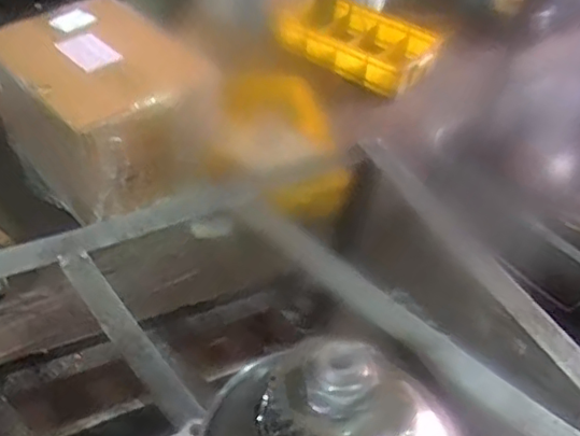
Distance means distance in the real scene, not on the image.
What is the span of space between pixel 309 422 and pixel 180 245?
0.760 m

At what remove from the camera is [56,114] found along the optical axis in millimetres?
973

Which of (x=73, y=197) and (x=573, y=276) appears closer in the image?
(x=573, y=276)

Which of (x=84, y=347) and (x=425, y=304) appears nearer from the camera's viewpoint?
(x=84, y=347)

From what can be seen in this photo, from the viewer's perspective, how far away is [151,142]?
103.6cm

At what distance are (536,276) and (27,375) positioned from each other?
0.744m

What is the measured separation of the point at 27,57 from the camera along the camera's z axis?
1074mm

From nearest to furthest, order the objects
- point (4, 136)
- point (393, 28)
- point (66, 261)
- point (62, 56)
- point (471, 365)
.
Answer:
point (471, 365)
point (66, 261)
point (62, 56)
point (4, 136)
point (393, 28)

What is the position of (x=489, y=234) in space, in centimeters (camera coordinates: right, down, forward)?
(30.7, 2.5, 100.5)

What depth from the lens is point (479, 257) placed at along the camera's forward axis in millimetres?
608

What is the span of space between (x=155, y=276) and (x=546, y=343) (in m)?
0.639

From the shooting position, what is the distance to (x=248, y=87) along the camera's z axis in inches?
50.41

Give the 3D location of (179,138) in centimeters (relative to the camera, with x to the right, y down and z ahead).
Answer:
(-18.6, -13.4, 107.2)

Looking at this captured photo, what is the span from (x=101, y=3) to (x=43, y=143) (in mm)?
329

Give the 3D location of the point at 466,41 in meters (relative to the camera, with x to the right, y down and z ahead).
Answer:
(0.513, -0.514, 1.904)

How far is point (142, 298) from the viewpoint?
1025 mm

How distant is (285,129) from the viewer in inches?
50.66

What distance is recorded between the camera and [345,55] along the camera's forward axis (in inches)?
58.43

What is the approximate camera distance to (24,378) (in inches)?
28.11

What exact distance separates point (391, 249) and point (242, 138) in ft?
1.582

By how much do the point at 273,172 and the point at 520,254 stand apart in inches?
20.76

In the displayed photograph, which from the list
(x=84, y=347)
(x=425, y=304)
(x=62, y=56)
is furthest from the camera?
(x=62, y=56)

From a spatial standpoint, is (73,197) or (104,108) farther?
(73,197)
